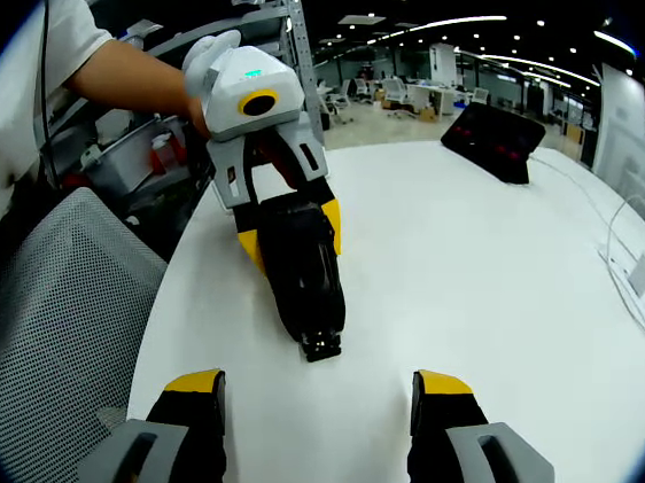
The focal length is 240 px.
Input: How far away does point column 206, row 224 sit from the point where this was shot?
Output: 31.0 centimetres
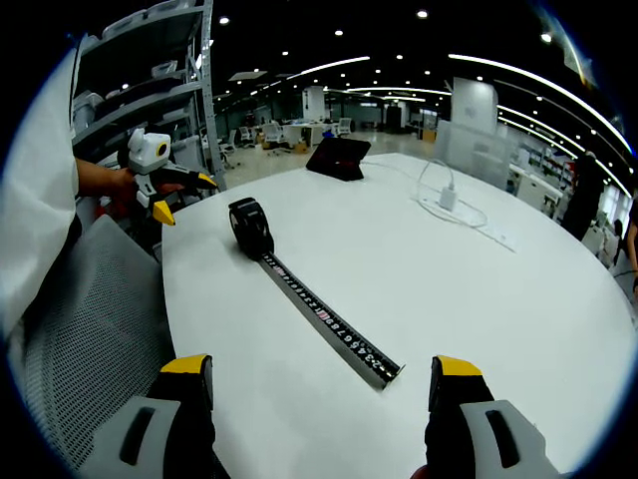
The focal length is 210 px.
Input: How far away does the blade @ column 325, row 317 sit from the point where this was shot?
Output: 22.0 centimetres
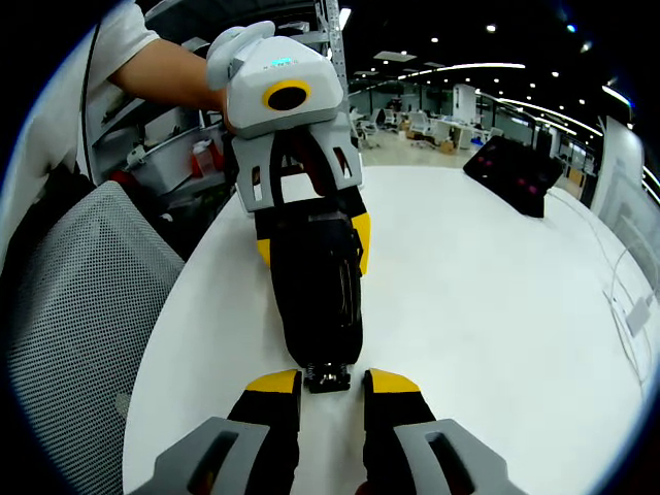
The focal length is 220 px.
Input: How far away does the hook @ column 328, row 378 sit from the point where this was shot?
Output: 11.2 centimetres
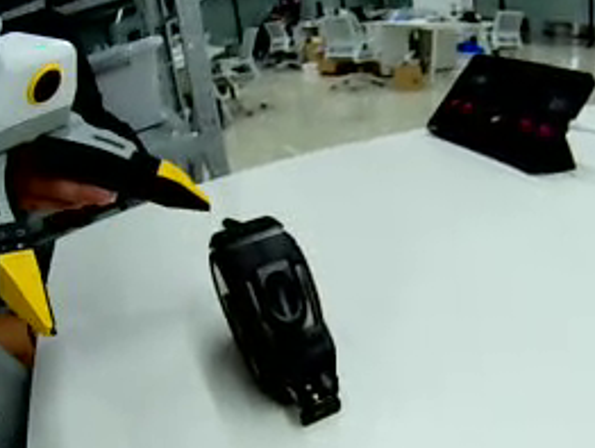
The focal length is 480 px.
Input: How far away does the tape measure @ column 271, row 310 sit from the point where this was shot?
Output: 23.6 centimetres
